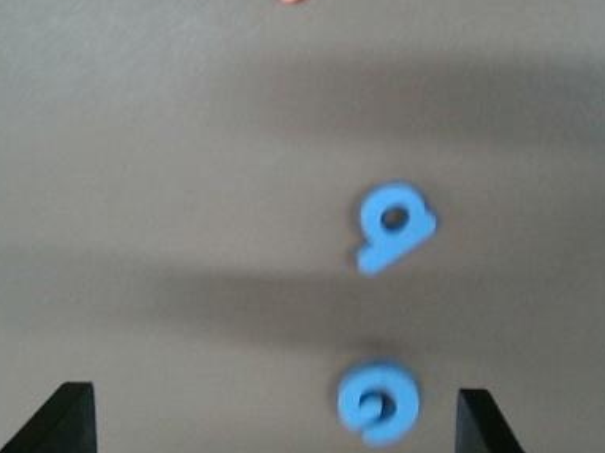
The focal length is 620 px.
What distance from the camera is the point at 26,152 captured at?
0.772 ft

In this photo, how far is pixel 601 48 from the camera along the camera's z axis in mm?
221

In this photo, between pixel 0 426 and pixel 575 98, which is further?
pixel 0 426

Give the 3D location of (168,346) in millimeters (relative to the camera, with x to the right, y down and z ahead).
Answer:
(-55, 48, 255)

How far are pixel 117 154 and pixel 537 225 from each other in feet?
0.543

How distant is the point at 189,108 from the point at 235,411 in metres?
0.126

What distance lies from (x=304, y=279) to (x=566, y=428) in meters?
0.129

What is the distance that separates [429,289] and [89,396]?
141mm

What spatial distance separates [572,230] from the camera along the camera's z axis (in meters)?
0.240

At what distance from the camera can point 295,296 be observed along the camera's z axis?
0.817 feet

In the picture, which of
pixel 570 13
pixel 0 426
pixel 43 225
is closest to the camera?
pixel 570 13

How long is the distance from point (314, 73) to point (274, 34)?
0.81 inches

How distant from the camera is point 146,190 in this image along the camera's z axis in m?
0.239

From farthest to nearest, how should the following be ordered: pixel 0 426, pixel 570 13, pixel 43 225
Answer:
pixel 0 426 > pixel 43 225 > pixel 570 13

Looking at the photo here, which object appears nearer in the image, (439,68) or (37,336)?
(439,68)

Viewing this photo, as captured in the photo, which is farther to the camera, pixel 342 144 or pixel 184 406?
pixel 184 406

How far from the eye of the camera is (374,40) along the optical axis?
0.222 meters

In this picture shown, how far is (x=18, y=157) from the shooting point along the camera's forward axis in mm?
236

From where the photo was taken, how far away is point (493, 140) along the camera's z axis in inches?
9.10

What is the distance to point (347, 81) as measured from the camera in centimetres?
22.6

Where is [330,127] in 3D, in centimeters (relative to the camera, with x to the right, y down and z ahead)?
(1.1, -3.8, 23.1)

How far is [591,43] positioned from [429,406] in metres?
0.158

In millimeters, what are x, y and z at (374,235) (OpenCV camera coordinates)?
(28, 3, 235)
